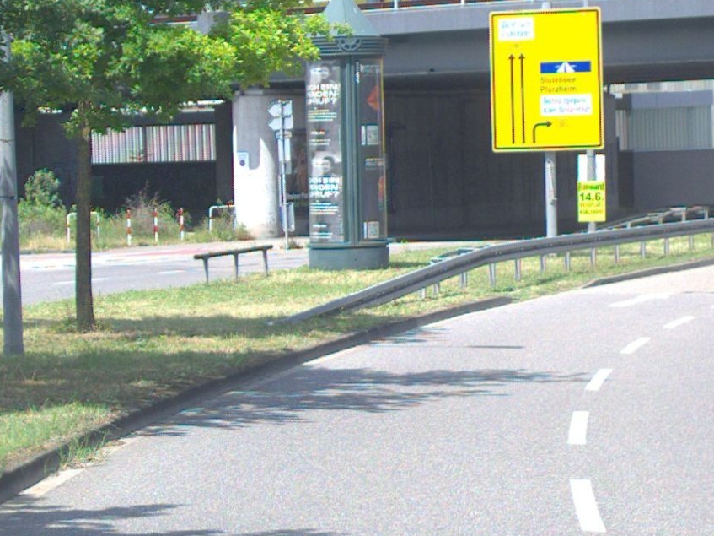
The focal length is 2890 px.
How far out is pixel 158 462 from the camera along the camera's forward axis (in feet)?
62.0

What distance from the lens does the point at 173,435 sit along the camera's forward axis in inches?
837

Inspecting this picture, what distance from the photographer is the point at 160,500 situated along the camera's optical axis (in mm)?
16562

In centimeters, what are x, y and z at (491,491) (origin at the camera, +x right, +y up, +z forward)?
(82, -135, 1764)

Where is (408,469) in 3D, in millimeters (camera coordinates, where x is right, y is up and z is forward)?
(335, -1298, 18737)

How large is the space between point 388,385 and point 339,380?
65 centimetres

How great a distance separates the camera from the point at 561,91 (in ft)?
205

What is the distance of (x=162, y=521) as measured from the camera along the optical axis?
15.5 metres

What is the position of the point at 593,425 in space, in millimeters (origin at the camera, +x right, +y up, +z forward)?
(1884, -1243, 23045)

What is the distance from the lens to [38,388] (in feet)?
78.4

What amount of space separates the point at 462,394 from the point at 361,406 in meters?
2.04

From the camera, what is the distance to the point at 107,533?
49.0 feet

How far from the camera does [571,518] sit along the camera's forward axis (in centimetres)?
1618

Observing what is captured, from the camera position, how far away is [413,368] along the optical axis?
30.2m
